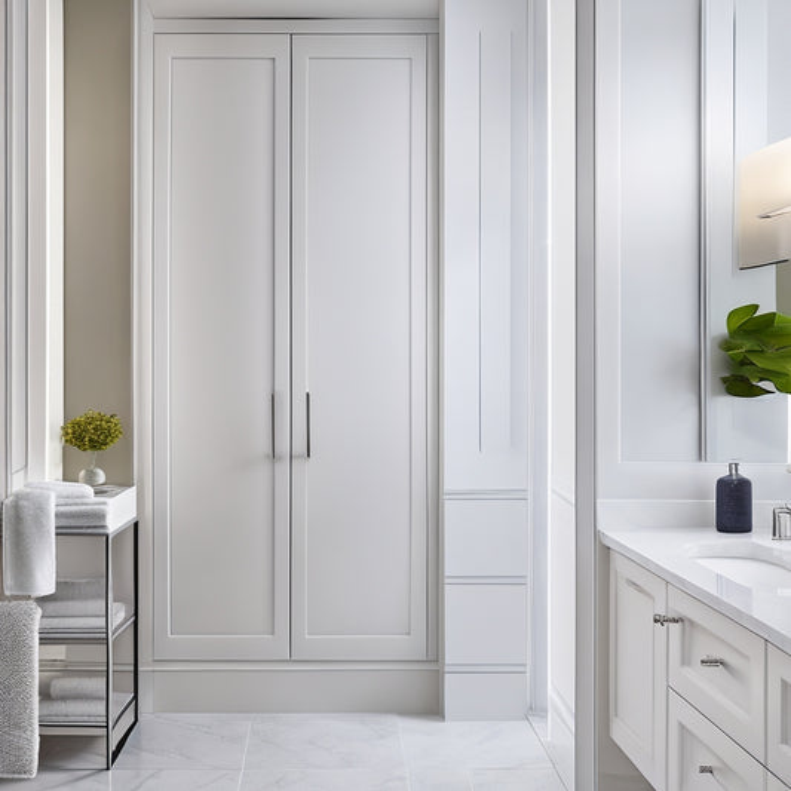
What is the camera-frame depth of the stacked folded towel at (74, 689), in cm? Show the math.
Edges: (48, 688), (106, 687)
True size across the line of sight ≈ 17.8 cm
Size in the image = √((106 − 48)² + (688 − 687)²) = 58 px
Focal length ≈ 920 px
Distance = focal length × true size / size in the image = 920 × 17.8 / 58 = 282.3 cm
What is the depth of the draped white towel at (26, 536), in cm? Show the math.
Edges: (28, 488), (28, 597)
True size across the line of sight ≈ 31.7 cm
Size in the image = 597 − 488 = 109 px
Distance = focal length × true size / size in the image = 920 × 31.7 / 109 = 267.6 cm
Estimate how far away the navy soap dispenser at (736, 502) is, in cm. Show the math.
Edges: (733, 462), (733, 533)
True size across the line of sight ≈ 15.9 cm
Size in the image = 533 − 462 = 71 px
Distance = focal length × true size / size in the image = 920 × 15.9 / 71 = 206.0 cm
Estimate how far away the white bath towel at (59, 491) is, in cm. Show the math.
Edges: (25, 488), (93, 489)
True size across the line of sight ≈ 21.0 cm
Size in the image = √((93 − 25)² + (489 − 488)²) = 68 px
Distance = focal length × true size / size in the image = 920 × 21.0 / 68 = 284.1 cm
